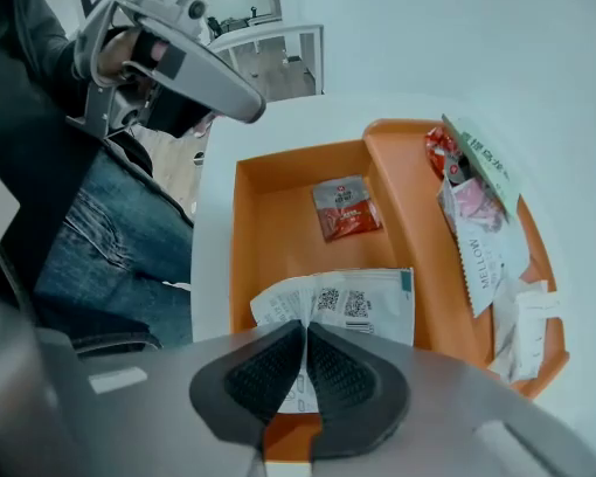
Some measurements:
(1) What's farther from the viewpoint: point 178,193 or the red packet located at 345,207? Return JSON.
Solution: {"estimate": "point 178,193"}
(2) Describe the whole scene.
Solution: A gripper with black fingertips is held over an orange container on a white table, with a white printed packet just beyond its tips and a smaller red packet further in. A second orange tray beside it holds more packets in white, green, pink and red. On the left are someone's jeans and a grey and black device, with a wooden floor behind.
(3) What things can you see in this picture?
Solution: There are two orange trays, several small packets, a white table, a black-tipped gripper, another robotic device and part of a person in jeans.
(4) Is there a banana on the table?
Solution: No, there isn't one.
